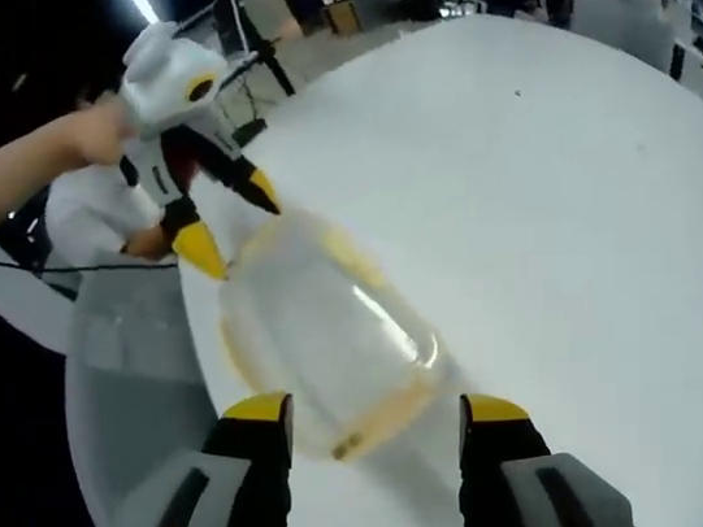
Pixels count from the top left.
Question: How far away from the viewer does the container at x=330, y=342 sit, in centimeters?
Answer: 23.9 centimeters

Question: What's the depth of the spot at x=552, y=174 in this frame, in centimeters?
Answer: 22.9 centimeters

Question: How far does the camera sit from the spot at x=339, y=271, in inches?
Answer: 10.7 inches

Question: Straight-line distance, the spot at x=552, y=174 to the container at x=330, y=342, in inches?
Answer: 11.4 inches

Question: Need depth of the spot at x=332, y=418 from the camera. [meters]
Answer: 0.205 meters

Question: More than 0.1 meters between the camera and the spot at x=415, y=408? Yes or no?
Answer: Yes

